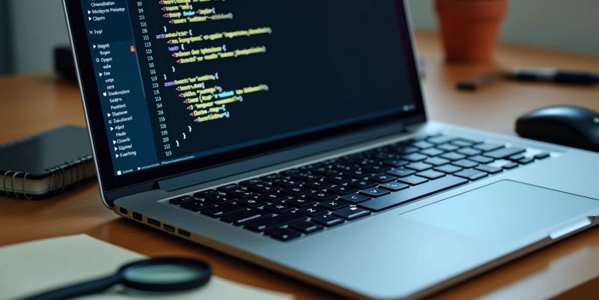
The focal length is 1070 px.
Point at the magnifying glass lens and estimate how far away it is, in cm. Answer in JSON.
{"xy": [163, 274], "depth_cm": 59.4}
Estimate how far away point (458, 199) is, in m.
0.71
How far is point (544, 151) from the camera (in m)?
0.83
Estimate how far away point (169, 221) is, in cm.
67.1
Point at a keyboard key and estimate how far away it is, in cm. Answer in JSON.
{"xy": [413, 194], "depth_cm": 71.9}
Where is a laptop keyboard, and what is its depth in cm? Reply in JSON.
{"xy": [354, 186], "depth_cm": 73.4}
